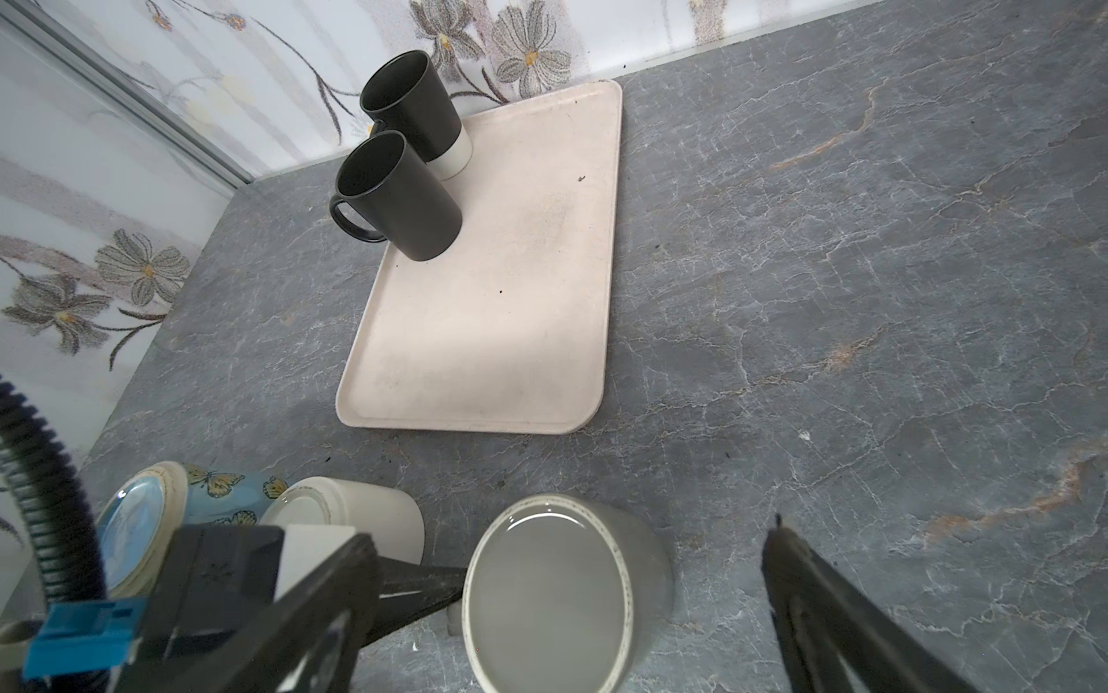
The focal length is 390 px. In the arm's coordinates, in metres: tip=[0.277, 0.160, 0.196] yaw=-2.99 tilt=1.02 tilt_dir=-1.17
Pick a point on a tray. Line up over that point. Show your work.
Tray: at (511, 336)
Going straight down, the gripper lands at: (636, 560)
Gap right in the image ≈ -0.119 m
Gap up in the image ≈ 0.168 m
Image right, in the arm's axes = (cos(yaw), sin(yaw)) = (cos(-2.99), sin(-2.99)) = (-0.989, -0.151)
Image up, in the arm's axes = (-sin(yaw), cos(yaw)) = (0.151, -0.989)
Move = gap right · image right + gap up · image up = -0.119 · (-0.989, -0.151) + 0.168 · (0.151, -0.989) = (0.143, -0.148) m
Goal = tip + move = (0.277, 0.160) + (0.143, -0.148) = (0.420, 0.012) m
Length of the move = √(0.143² + (-0.148)²) = 0.206 m
Lined up already (within 0.02 m)? 0.206 ≥ 0.02, so no
